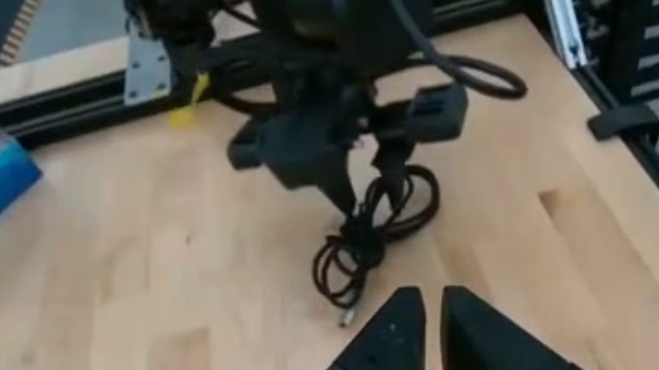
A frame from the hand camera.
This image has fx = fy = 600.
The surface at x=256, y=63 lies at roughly 65 centimetres from the camera.
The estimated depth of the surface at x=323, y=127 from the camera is 37 centimetres.
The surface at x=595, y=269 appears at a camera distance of 42 centimetres.
